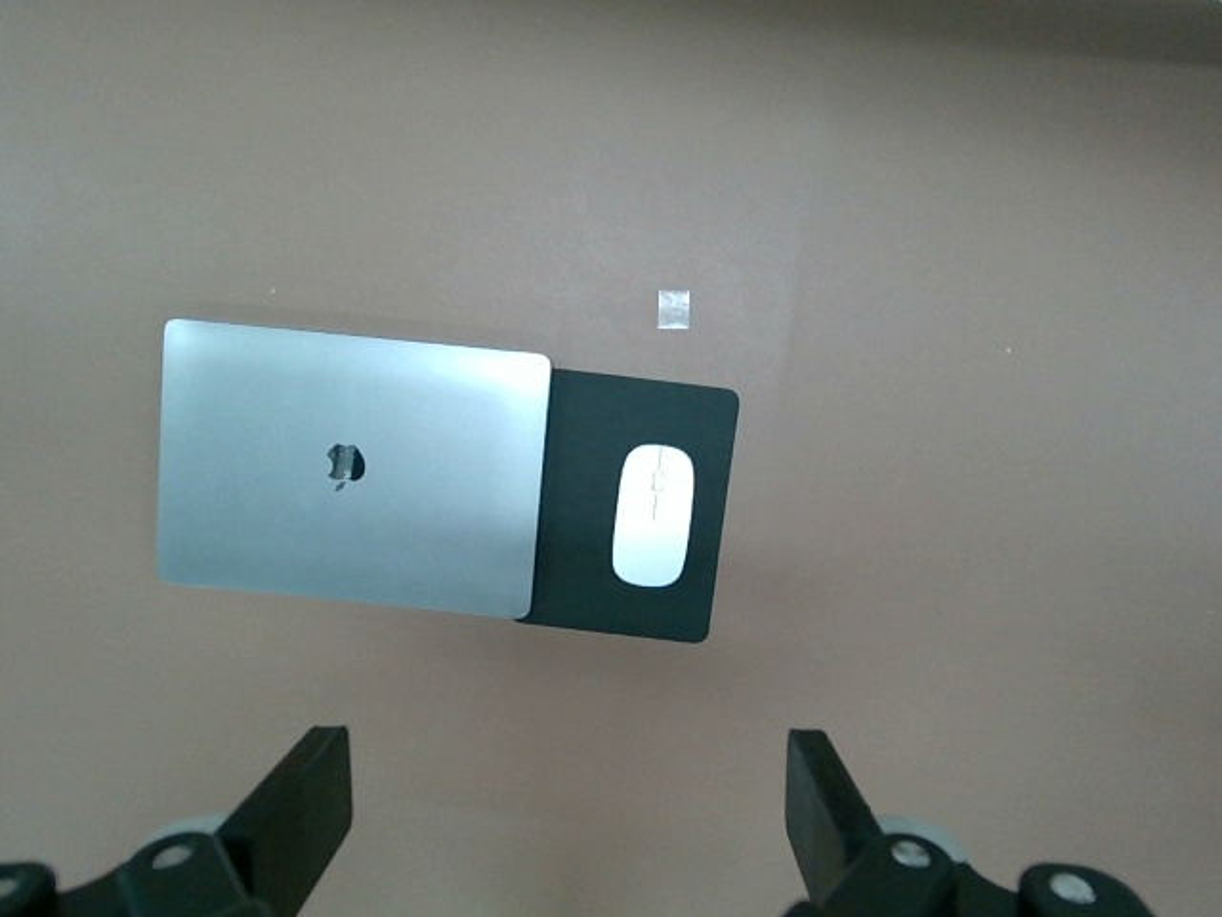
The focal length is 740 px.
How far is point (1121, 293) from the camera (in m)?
0.57
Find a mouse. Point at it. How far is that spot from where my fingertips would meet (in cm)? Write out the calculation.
Where the fingertips would meet: pixel (570, 746), depth ≈ 16.4 cm
Mouse: pixel (652, 518), depth ≈ 59.3 cm
Forward = object depth − fingertip depth = 59.3 − 16.4 = 42.9 cm
Right of the fingertips ≈ 3.8 cm
Down from the fingertips ≈ -2.1 cm
Distance = √(forward² + right² + down²) = √(42.9² + 3.8² + (-2.1)²) = 43.1 cm
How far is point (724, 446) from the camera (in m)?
0.59
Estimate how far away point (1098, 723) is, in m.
0.61
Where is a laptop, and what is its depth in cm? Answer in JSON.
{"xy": [344, 467], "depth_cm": 58.1}
